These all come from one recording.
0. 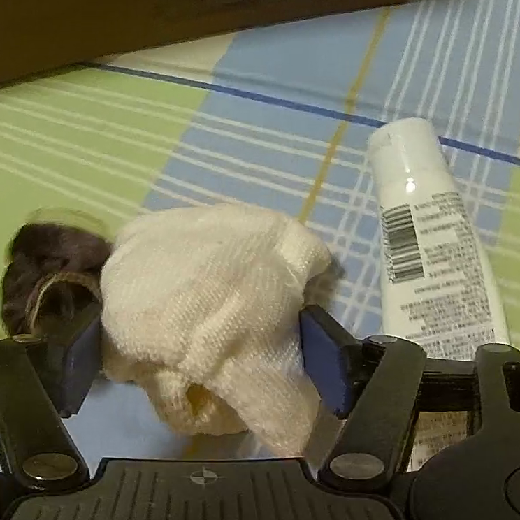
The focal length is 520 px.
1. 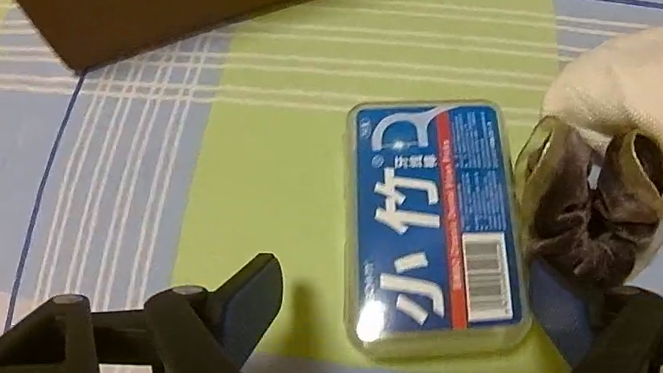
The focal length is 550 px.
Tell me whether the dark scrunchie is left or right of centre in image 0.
left

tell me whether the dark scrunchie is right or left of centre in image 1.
right

